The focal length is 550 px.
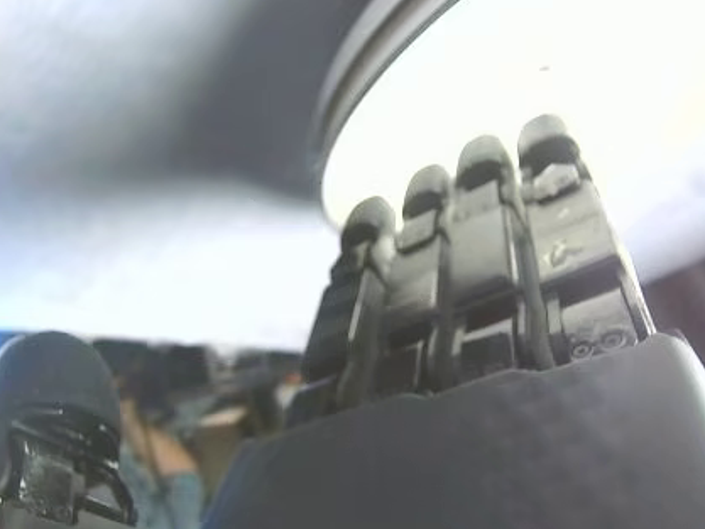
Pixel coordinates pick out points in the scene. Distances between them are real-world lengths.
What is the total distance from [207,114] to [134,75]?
3.1 cm

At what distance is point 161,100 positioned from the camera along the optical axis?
0.183 meters

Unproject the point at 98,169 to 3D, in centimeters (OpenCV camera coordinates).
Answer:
(-8.9, -3.3, 20.2)

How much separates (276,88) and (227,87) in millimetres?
18

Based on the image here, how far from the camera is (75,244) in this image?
0.237 meters

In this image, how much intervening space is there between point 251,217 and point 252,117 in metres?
0.073

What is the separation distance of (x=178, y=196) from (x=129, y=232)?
0.029m

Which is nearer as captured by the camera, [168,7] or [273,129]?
[168,7]

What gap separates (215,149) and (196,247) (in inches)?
3.04

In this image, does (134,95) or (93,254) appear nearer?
(134,95)

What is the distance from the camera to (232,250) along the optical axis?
0.297m

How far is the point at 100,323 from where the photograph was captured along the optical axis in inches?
12.28

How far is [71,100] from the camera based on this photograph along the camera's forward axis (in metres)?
0.170

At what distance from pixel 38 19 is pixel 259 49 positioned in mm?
61

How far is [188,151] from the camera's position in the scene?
21.1 cm

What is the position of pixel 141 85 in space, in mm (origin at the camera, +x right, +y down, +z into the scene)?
(-64, -54, 175)

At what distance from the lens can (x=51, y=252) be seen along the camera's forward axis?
0.236 m

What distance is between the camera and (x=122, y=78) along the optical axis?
17.0 cm

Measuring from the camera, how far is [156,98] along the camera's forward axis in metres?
0.182

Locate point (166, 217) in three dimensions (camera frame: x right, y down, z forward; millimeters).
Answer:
(-80, -20, 245)

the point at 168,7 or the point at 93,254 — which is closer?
the point at 168,7
